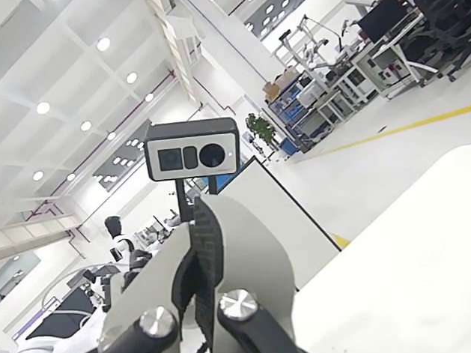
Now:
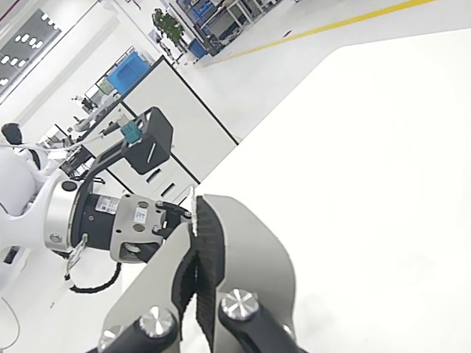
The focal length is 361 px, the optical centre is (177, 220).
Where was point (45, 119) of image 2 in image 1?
[144, 212]
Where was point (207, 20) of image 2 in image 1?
[298, 121]
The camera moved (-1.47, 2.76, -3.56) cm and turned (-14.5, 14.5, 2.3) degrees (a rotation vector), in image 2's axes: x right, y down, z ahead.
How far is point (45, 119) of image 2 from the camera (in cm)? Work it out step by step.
Same point in image 1: (144, 212)
Lens distortion: small
Corrected for the turn = (144, 212) rotated by (14.5, -14.5, -2.3) degrees = (41, 118)
Disparity in x = 41 − 45 = -4 px, too small to triangulate
Depth ≈ 653.2 cm
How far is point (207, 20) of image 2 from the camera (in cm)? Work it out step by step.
Same point in image 1: (298, 121)
Lens distortion: small
Corrected for the turn = (298, 121) rotated by (14.5, -14.5, -2.3) degrees = (203, 18)
Disparity in x = 203 − 207 = -4 px, too small to triangulate
Depth ≈ 607.9 cm
